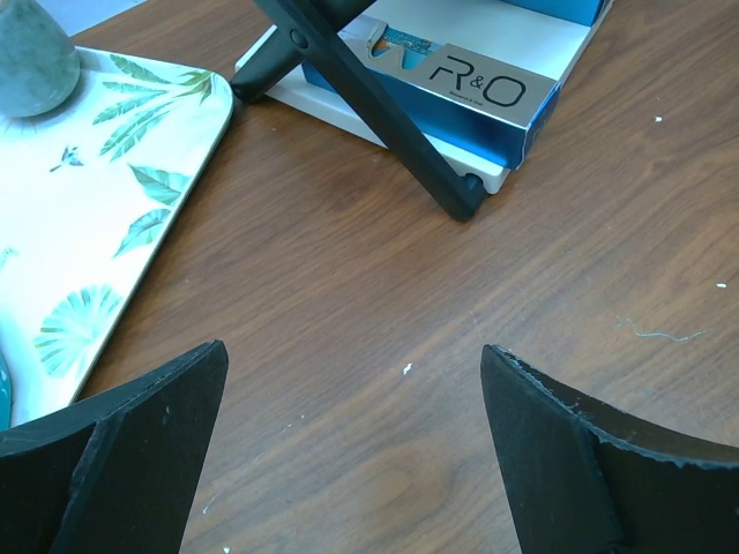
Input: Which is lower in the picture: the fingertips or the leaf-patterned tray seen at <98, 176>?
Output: The fingertips
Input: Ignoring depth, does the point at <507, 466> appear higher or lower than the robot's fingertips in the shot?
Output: Lower
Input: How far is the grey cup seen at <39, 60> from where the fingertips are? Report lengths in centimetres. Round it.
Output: About 40 centimetres
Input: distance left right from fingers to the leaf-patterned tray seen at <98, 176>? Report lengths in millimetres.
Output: 223 millimetres to the left
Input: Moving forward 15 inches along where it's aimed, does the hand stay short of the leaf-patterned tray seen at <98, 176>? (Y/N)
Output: N
